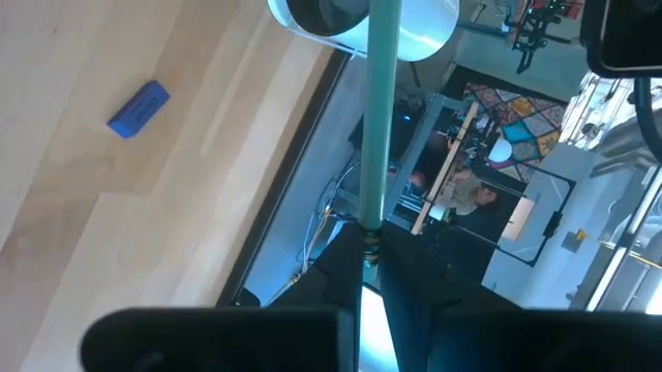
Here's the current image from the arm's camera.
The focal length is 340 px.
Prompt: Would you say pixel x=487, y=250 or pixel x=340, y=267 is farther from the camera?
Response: Pixel x=487, y=250.

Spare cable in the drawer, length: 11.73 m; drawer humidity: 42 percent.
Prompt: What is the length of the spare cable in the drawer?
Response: 11.73 m

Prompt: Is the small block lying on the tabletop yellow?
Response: No, the small block is blue.

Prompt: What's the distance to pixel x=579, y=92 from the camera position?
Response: Around 307 centimetres.

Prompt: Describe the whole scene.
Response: The dark jaws of a gripper hold a green rod above a pale tabletop with a small blue block on it. A shiny cylindrical container stands near the table's edge at the top. Beyond the table is a cluttered room with cables, equipment, a person and a colourful patterned textile.

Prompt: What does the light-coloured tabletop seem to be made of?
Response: It seems to be made of wood.

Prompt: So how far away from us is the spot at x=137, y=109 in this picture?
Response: Around 26 centimetres.

